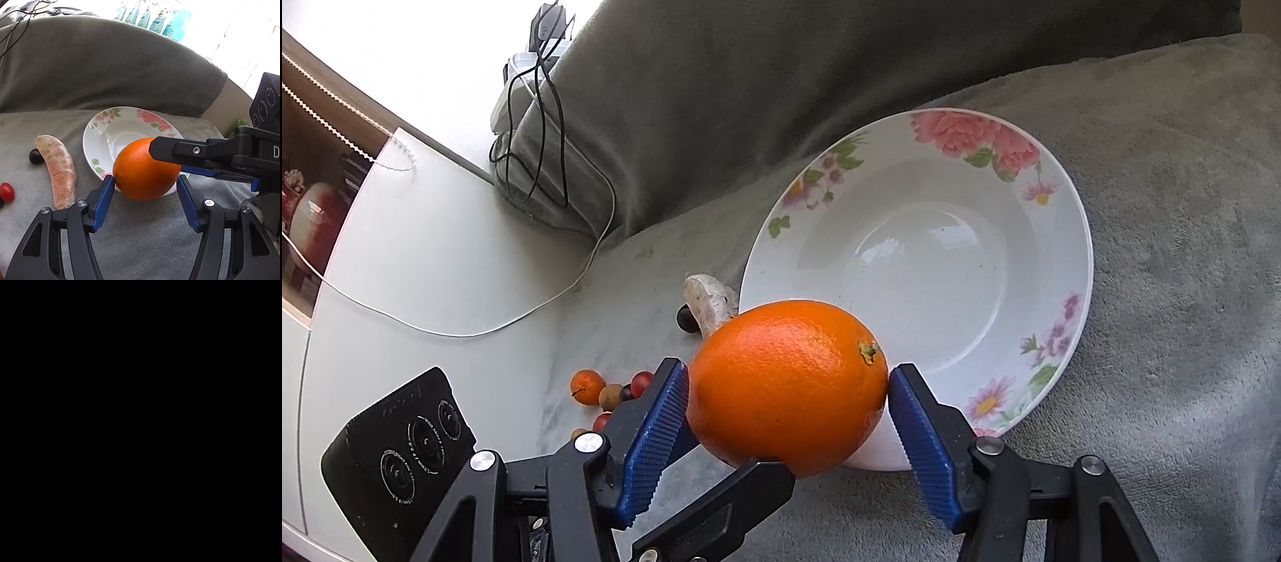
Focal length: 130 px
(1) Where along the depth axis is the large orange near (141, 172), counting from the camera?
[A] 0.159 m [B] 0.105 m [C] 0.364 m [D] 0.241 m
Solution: B
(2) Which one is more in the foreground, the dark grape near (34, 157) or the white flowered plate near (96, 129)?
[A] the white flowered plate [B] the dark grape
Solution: B
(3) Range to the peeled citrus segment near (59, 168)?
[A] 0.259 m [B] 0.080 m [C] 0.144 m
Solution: C
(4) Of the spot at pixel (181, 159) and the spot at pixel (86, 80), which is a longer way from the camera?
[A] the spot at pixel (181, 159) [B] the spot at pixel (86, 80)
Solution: B
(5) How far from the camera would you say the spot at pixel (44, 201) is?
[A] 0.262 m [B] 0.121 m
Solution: B
